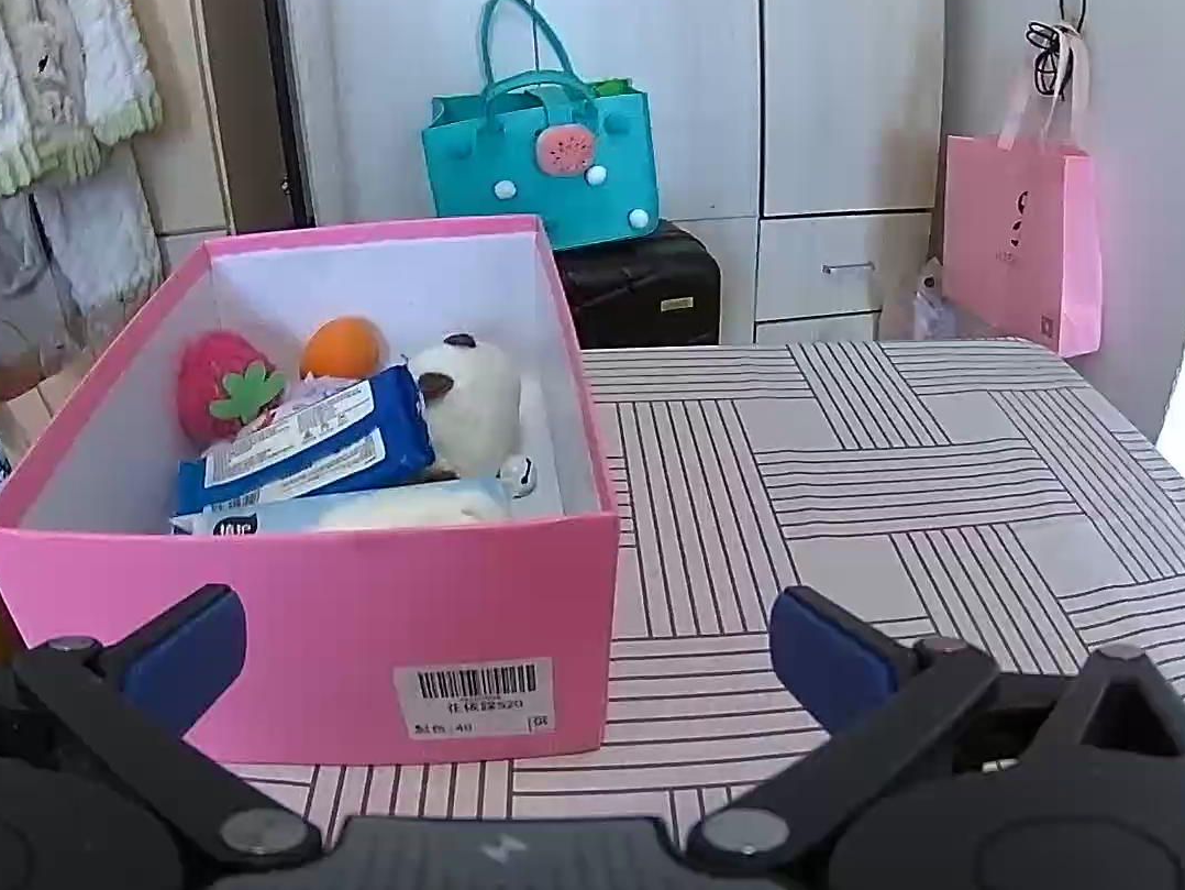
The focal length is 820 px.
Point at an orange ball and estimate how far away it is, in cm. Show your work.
Position in the image: (344, 347)
Opposite edges: (306, 343), (381, 350)
Size in the image = √((381 - 306)² + (350 - 343)²) = 75 px
Physical size ≈ 4.5 cm
Distance = focal length · physical size / size in the image = 820 · 4.5 / 75 = 49.2 cm
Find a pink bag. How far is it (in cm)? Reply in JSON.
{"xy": [1022, 212], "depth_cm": 93.0}
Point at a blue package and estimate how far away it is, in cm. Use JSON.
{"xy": [363, 436], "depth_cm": 36.3}
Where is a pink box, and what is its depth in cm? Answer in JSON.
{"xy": [344, 615], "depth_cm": 23.4}
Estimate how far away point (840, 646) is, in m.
0.104
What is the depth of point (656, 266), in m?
1.083
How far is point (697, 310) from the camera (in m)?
1.108
